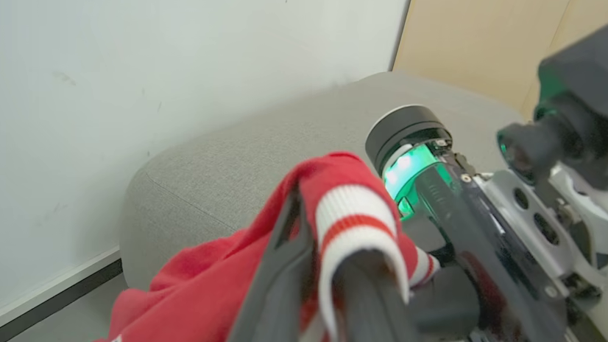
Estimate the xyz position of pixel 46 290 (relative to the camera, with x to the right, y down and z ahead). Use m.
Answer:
(-0.470, 0.217, 0.655)

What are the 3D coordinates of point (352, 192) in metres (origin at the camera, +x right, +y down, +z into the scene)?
(0.012, 0.005, 0.085)

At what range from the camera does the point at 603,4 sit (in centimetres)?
121.5

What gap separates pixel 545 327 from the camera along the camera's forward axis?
114 millimetres

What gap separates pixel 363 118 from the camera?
2.591ft

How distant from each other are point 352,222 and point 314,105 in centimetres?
75.9

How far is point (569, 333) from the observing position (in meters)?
0.120

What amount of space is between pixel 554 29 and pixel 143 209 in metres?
1.560

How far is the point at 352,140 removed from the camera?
674 millimetres

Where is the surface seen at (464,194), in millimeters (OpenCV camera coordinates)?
(64, 10, 143)

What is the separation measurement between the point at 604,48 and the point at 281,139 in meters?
0.573

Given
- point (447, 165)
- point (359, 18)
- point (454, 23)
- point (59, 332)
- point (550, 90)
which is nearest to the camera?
point (550, 90)

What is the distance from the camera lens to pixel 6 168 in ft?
1.747

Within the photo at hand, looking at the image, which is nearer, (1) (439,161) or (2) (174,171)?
(1) (439,161)

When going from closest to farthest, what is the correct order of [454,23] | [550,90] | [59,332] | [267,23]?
[550,90], [59,332], [267,23], [454,23]

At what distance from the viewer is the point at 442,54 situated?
5.269 feet

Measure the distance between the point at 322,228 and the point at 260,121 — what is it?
0.650 metres

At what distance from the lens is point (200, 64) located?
767 millimetres

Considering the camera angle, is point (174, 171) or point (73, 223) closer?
point (174, 171)

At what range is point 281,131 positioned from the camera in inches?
26.56

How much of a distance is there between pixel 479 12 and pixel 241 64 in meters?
1.139

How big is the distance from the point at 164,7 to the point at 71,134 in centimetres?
27.4

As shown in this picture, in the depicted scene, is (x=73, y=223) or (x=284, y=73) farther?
(x=284, y=73)
